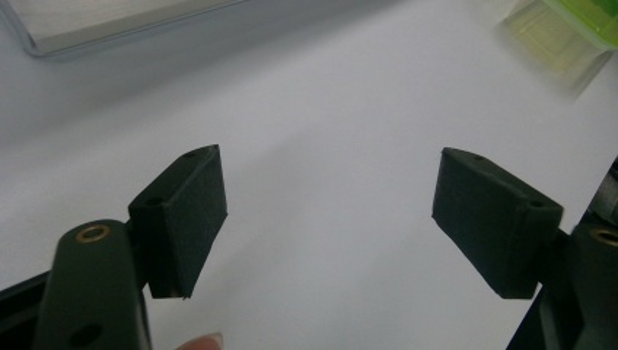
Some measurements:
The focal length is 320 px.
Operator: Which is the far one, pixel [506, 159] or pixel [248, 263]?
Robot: pixel [506, 159]
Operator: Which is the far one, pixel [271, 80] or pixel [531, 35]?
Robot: pixel [531, 35]
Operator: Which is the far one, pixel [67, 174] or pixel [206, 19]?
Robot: pixel [206, 19]
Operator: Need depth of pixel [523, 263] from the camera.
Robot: 7.7 centimeters
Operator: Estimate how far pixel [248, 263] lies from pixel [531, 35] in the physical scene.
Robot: 40.9 centimeters
